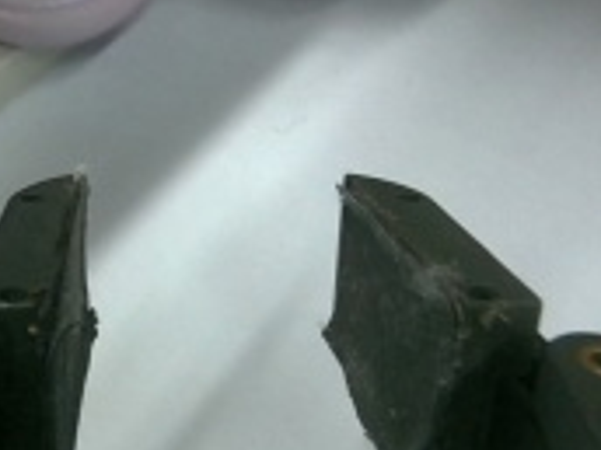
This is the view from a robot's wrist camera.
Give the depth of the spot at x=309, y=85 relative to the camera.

~194 mm

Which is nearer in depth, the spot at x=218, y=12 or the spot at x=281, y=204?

the spot at x=281, y=204

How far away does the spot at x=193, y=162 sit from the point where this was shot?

~179 mm

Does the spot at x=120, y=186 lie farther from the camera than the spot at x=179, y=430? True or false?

true

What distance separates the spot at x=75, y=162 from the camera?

~176 mm

